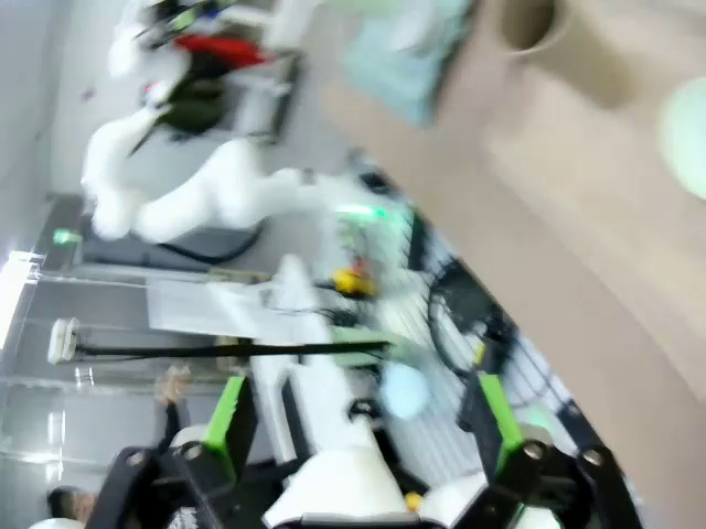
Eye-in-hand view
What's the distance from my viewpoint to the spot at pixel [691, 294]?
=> 28.7 centimeters.
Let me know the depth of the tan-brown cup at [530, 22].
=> 33.3 centimeters.
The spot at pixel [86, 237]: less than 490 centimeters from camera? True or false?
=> True.
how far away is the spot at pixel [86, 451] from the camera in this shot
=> 220.0 centimeters.
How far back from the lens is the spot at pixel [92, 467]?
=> 215.8 centimeters.
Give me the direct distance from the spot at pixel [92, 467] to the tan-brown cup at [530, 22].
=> 318.5 centimeters.
